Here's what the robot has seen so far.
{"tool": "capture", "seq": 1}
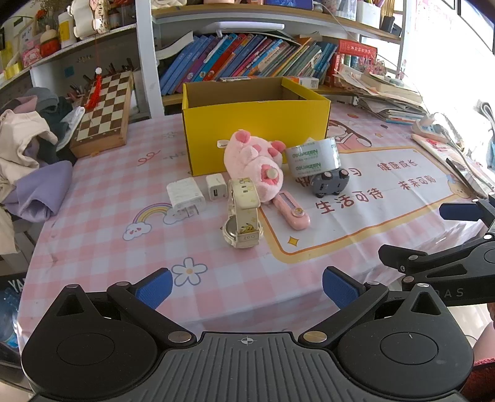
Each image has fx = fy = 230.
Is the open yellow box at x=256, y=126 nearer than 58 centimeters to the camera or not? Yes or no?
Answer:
yes
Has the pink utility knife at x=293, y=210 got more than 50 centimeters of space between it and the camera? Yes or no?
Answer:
no
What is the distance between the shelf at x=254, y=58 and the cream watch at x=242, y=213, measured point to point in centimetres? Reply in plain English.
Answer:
About 65.9 centimeters apart.
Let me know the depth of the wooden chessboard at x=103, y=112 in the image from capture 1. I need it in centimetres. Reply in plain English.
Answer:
Depth: 46.0 centimeters.
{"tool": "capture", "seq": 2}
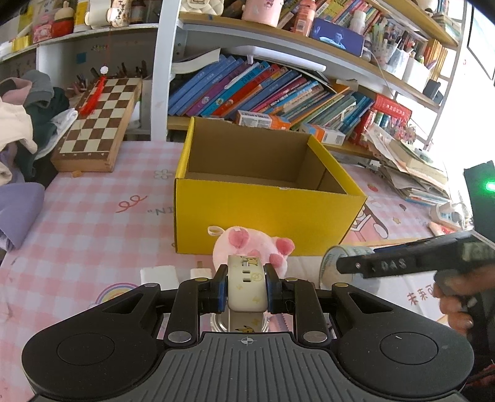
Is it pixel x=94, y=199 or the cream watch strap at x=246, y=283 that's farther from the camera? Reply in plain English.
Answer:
It would be pixel x=94, y=199.
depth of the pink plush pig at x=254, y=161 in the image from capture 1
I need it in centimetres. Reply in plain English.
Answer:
About 29.6 centimeters.
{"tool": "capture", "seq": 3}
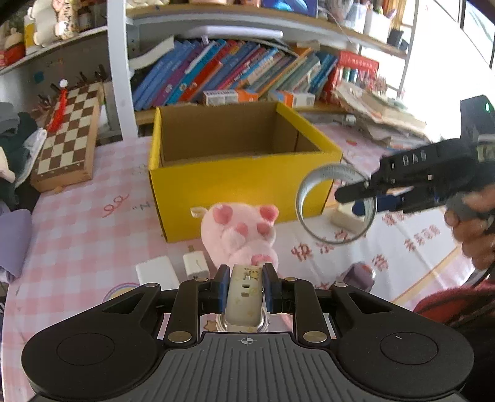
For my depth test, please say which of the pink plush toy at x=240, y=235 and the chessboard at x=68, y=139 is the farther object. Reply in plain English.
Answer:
The chessboard is the farther one.
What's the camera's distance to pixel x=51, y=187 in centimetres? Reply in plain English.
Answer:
It's roughly 34.6 centimeters from the lens.
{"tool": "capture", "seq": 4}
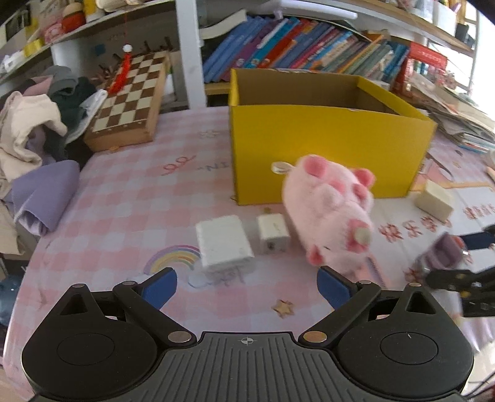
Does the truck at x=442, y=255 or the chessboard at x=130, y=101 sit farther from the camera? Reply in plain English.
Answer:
The chessboard is the farther one.
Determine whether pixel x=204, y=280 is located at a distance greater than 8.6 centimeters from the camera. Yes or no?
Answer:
yes
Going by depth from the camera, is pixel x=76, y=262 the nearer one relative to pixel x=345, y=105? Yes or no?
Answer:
yes
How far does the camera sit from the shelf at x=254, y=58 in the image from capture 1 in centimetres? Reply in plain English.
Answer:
Estimated at 63.8 centimeters.
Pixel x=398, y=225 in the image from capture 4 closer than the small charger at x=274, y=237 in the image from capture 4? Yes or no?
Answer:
no
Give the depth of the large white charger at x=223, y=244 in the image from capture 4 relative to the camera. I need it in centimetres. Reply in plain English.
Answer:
Somewhere near 19.9 centimeters.
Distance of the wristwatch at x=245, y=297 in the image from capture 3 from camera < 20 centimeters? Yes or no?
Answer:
yes
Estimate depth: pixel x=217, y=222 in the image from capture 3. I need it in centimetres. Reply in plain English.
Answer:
About 23.7 centimeters.
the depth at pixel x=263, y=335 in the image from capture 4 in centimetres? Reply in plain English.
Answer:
Pixel x=263, y=335 in the image from capture 4 sits about 6.1 centimeters away.
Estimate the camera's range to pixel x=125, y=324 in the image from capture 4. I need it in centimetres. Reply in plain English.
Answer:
6.0 centimeters, roughly.
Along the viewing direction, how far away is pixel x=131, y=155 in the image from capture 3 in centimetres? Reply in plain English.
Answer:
It's about 45.5 centimeters away.
